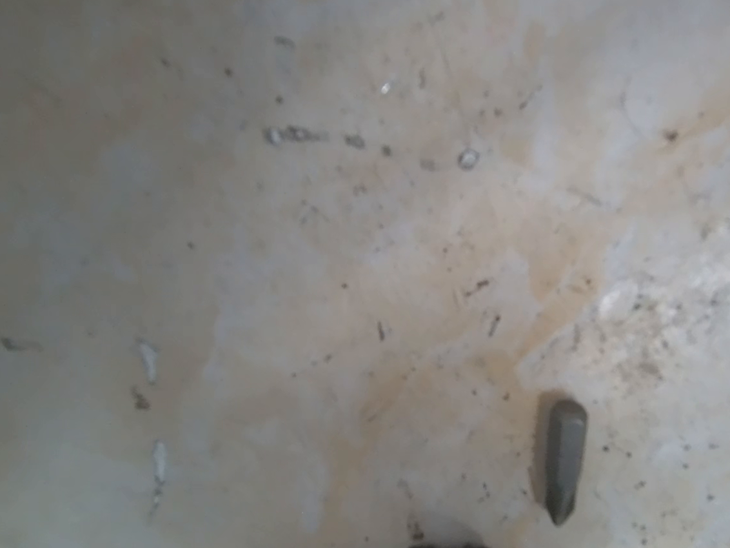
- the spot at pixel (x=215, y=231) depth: 77 mm
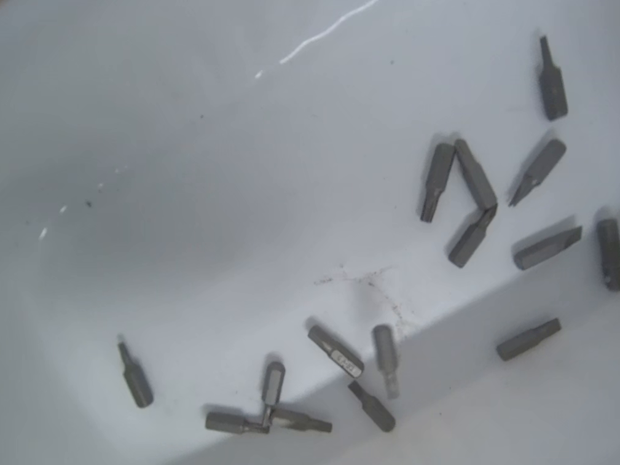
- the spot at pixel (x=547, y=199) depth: 148 mm
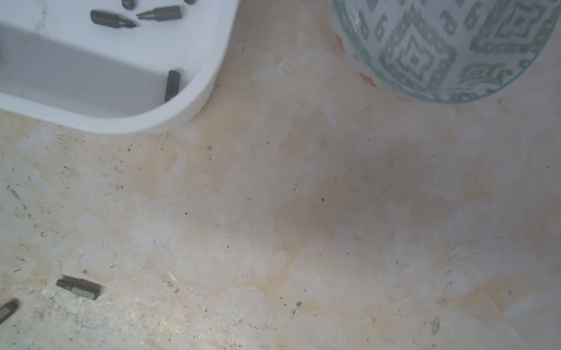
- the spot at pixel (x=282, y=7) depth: 185 mm
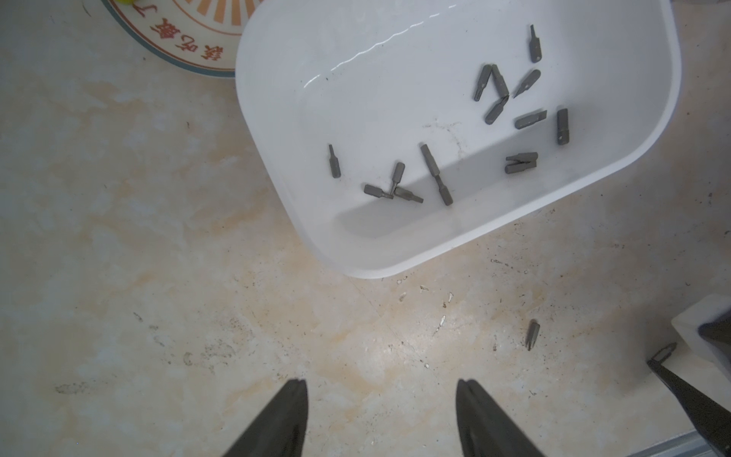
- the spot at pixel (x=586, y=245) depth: 220 mm
